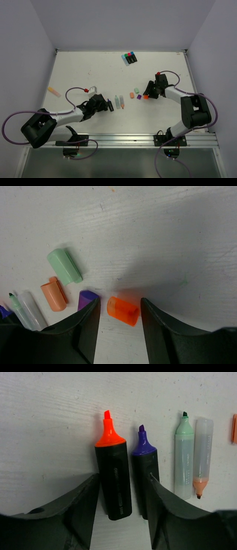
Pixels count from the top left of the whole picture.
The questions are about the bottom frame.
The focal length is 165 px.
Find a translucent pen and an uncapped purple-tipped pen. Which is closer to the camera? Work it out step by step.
Translucent pen: pixel (202, 458), depth ≈ 20.2 cm
Uncapped purple-tipped pen: pixel (143, 463), depth ≈ 15.7 cm
Compare the depths: 15.7 < 20.2
Closer to the camera: uncapped purple-tipped pen
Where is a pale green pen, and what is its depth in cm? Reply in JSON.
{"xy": [183, 458], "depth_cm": 18.6}
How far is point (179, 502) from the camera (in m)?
0.088
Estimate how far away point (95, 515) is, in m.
0.155
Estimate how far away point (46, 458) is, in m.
0.130
